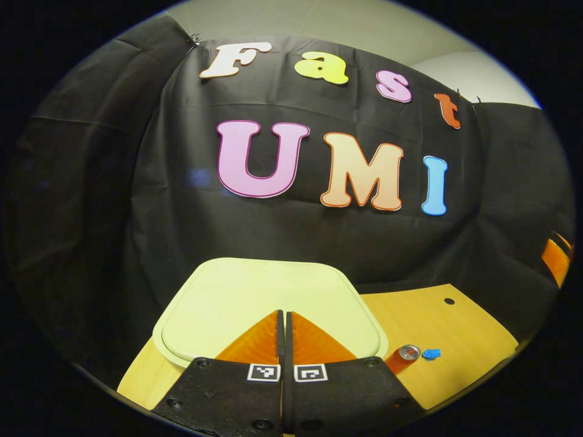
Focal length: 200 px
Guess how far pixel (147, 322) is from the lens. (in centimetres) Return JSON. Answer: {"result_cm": 53.7}
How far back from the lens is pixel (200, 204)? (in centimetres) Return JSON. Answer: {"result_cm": 59.9}
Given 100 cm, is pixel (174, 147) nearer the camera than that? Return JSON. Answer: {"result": true}
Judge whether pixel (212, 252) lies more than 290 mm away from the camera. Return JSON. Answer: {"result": true}
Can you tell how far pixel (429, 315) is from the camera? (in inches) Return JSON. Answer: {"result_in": 17.3}
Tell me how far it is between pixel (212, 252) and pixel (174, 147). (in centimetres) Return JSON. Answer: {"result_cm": 46.2}
